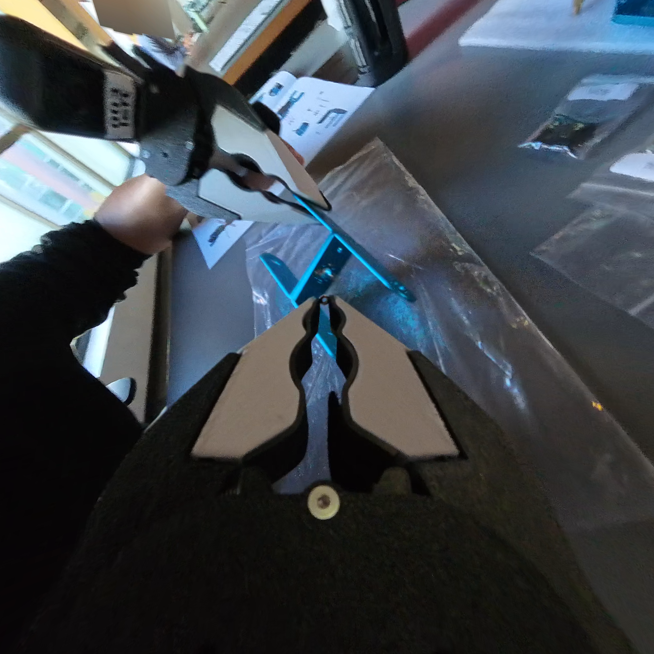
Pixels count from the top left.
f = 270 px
Going by depth from the camera, is the point at column 235, row 471 the nearer one relative to the bracket near column 320, row 269? (Y/N)
Y
What's the distance to the point at column 535, row 104 from the camera position?
The camera sees the point at column 535, row 104 at a depth of 188 millimetres.
I want to know how far the point at column 220, row 398 is from the bracket near column 320, row 269.
The straight-line distance between the point at column 220, row 398 and the bracket near column 320, row 269 is 123 millimetres.
what depth is the point at column 220, row 398 at
The point at column 220, row 398 has a depth from the camera of 78 millimetres.
I want to know how far the point at column 623, row 47 is from the camera.
The point at column 623, row 47 has a depth from the camera of 168 millimetres.
Which is the far one, the point at column 464, row 267 or the point at column 345, row 278?
Between the point at column 345, row 278 and the point at column 464, row 267, the one that lies farther from the camera is the point at column 345, row 278.
What is the Euclidean distance between the point at column 623, row 47 and the point at column 535, row 104?
The direct distance between the point at column 623, row 47 and the point at column 535, row 104 works out to 48 millimetres.
